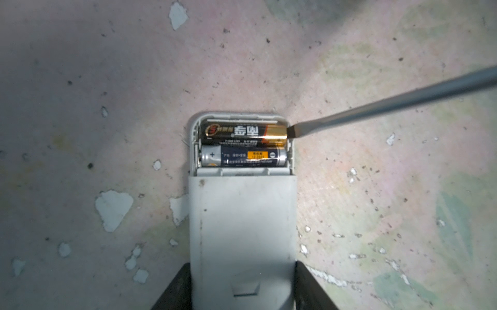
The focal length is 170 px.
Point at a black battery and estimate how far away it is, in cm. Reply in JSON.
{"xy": [216, 155], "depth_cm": 8.6}
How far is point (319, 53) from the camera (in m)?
0.098
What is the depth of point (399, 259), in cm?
11.1
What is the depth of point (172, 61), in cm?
9.0
